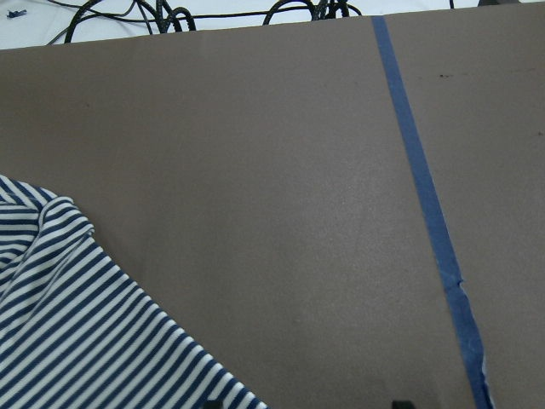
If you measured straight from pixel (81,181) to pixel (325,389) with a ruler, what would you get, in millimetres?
185 millimetres
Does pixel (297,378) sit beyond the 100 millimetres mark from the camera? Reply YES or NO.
YES
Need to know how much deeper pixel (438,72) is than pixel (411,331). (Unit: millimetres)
94 millimetres
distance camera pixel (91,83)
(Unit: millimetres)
294 millimetres
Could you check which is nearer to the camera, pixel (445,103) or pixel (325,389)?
pixel (325,389)
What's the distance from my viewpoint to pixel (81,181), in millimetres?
243 millimetres
